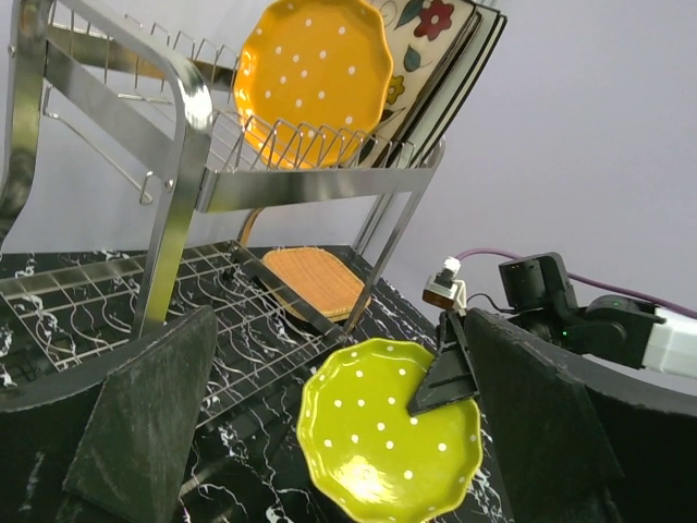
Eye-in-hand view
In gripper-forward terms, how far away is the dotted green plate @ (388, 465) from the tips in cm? The forward distance from the fingertips along the approach axis to the dotted green plate @ (388, 465) is 4.3 cm.
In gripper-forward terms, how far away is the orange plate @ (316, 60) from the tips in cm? The forward distance from the fingertips along the approach axis to the orange plate @ (316, 60) is 38.0 cm.
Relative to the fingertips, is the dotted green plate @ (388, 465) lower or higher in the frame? In the frame, the dotted green plate @ (388, 465) appears lower than the fingertips.
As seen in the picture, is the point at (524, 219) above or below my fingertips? In the picture, the point at (524, 219) is above the fingertips.
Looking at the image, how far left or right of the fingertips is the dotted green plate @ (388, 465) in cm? With respect to the gripper tips, the lateral displacement of the dotted green plate @ (388, 465) is 4.1 cm right.
